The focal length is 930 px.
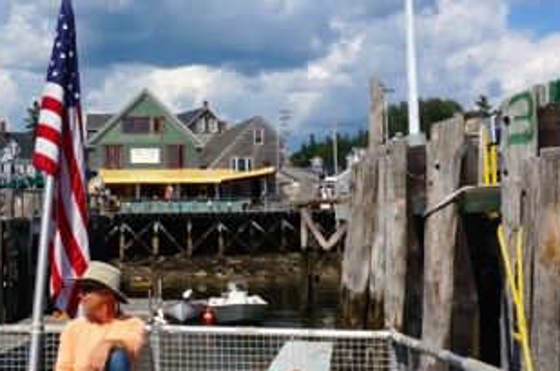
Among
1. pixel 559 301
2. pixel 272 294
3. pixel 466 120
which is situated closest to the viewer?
pixel 559 301

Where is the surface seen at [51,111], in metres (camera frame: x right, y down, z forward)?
(-1.60, -0.52, 6.34)

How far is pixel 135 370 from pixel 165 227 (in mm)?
45192

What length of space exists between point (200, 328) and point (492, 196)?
2134mm

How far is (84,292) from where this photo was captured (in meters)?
5.37

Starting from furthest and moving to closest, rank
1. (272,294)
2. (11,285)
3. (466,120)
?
1. (272,294)
2. (11,285)
3. (466,120)

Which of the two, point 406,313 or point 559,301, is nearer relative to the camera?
point 559,301

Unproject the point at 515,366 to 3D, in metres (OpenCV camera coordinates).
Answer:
(1.42, 1.09, 5.90)

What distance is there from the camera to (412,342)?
5430 millimetres

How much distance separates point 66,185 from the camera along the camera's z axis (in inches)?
257

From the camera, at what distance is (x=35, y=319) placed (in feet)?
19.4

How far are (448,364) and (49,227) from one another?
289cm

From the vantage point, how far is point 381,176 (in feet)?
27.7

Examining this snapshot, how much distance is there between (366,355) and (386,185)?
248 cm

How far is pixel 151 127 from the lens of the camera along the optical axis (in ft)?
210

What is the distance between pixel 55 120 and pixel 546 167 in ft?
10.6

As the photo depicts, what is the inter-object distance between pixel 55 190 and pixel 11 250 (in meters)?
25.7

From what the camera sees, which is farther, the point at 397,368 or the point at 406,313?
the point at 406,313

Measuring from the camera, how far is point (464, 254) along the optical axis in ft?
22.2

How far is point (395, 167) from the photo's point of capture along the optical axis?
312 inches

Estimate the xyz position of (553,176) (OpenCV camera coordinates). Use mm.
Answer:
(1482, -56, 5237)

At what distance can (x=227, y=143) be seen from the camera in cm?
7003
